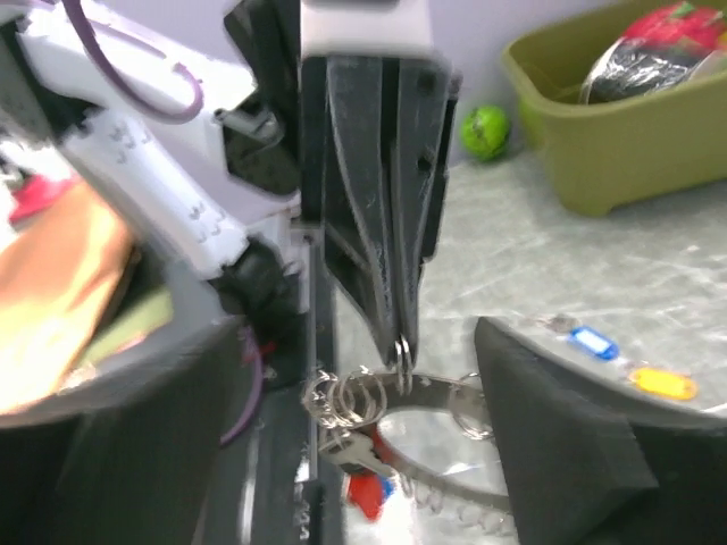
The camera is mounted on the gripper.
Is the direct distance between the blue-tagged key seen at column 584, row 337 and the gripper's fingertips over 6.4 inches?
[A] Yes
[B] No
A
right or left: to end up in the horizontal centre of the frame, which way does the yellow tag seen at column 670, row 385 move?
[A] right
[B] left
B
